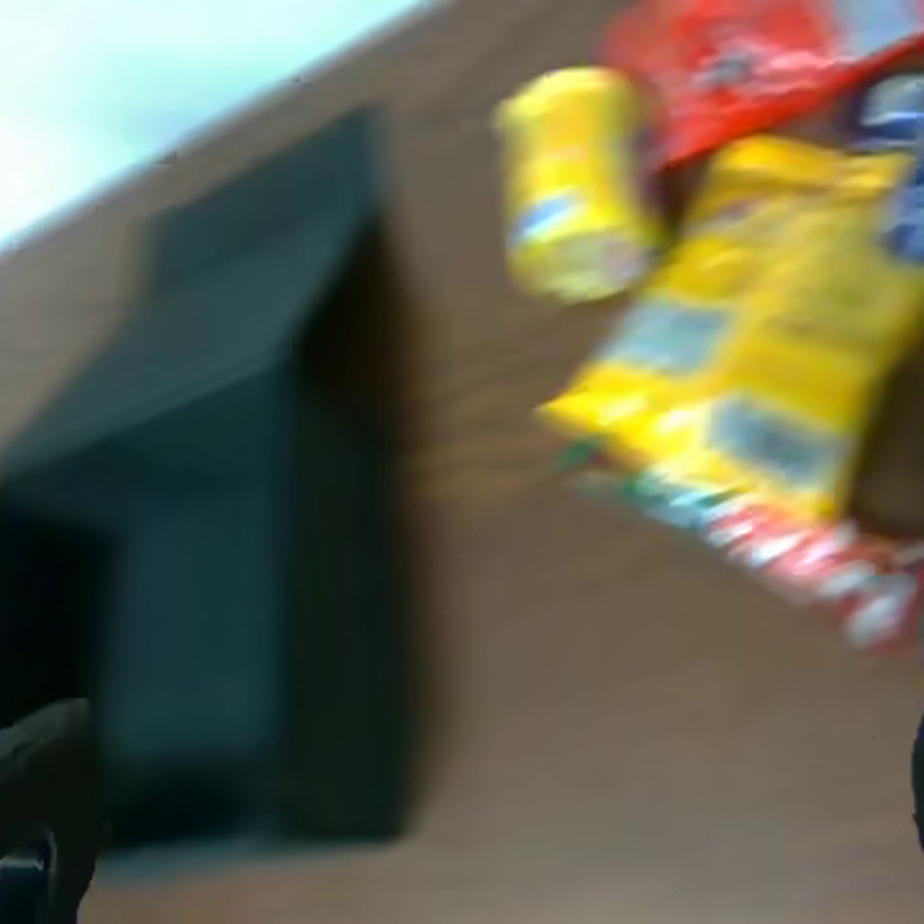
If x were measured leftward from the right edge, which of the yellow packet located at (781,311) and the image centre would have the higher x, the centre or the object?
the centre
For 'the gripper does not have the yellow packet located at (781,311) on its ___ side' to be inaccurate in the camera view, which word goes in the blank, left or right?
right
